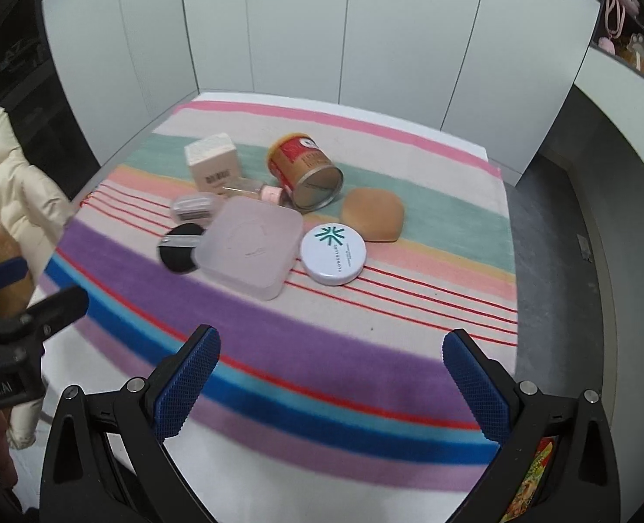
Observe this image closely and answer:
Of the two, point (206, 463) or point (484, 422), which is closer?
point (484, 422)

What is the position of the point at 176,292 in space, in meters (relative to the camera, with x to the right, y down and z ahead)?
(-0.134, 0.029, 0.219)

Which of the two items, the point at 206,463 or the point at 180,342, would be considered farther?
the point at 180,342

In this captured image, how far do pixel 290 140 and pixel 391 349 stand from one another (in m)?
0.215

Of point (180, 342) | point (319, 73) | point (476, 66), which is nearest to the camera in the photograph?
point (180, 342)

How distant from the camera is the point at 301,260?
0.240 metres

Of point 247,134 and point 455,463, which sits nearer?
point 455,463

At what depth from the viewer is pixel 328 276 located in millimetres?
218

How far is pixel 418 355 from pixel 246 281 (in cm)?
15.0

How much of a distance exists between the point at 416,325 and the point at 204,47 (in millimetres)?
1580

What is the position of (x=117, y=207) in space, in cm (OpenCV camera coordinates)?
(-26.6, -6.7, 26.9)

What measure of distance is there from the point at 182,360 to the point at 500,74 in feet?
3.756

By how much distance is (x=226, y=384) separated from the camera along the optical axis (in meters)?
0.183

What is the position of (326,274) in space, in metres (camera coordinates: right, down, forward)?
(0.003, 0.011, 0.218)

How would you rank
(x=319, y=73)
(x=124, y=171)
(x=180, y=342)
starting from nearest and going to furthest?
(x=180, y=342), (x=124, y=171), (x=319, y=73)

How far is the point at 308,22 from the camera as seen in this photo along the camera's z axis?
76.2cm

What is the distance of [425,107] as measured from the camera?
91.7cm

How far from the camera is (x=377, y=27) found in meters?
0.697

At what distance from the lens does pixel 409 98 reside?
35.93 inches

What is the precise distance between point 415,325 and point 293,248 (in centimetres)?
12.1

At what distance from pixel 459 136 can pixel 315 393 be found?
1.157 m

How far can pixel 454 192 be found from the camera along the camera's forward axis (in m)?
0.295

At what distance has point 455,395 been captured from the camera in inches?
7.08
